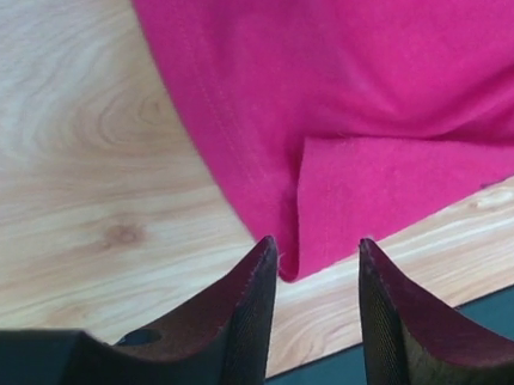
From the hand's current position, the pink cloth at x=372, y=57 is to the right.
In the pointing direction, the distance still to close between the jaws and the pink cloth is 0.095 metres.
